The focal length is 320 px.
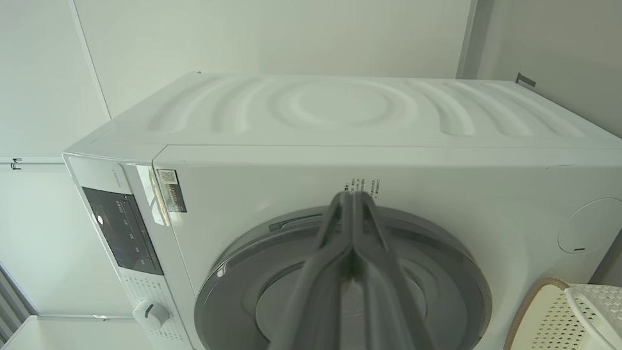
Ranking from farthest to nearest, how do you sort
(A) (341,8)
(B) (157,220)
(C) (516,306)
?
(A) (341,8) > (C) (516,306) > (B) (157,220)

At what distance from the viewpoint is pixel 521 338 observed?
0.539 metres

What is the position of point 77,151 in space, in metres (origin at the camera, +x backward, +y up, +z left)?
(-0.365, 0.026, 0.254)

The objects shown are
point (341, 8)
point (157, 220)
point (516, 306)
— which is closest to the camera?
point (157, 220)

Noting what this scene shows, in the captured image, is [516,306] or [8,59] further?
[8,59]

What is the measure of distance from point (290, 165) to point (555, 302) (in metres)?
0.504

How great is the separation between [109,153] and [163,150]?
5.5 centimetres

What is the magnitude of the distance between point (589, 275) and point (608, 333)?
0.197m

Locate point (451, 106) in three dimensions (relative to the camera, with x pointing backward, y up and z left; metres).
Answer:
(-0.485, 0.109, -0.224)

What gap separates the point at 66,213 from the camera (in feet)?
3.974

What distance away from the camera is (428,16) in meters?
0.851

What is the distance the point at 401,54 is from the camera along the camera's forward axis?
90.5 cm

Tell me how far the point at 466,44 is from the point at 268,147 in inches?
32.07

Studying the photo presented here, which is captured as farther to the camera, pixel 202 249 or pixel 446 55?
pixel 446 55

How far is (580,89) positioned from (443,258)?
0.425 metres

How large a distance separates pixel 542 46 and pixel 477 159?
461 millimetres

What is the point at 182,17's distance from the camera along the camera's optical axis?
0.850 meters

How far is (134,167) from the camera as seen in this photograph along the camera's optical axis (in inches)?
14.07

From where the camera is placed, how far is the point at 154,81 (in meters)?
0.940

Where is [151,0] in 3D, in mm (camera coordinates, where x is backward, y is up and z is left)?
(-828, 443, 405)

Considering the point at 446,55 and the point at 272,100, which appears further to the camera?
the point at 446,55

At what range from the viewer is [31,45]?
2.966ft

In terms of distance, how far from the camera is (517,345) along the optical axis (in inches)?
21.36
